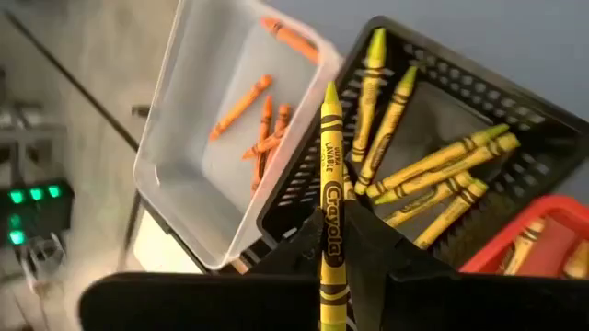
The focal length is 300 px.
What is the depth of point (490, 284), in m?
0.037
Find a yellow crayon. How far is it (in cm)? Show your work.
Position in the image: (473, 142)
Opposite edges: (367, 194), (506, 125)
Size in the image = sqrt((506 - 367)^2 + (194 - 125)^2) = 155 px
Physical size ≈ 9.1 cm
Distance from the camera = focal length * physical size / size in the image = 300 * 9.1 / 155 = 17.6 cm
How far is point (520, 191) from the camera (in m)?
0.135
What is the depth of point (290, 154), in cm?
19.1
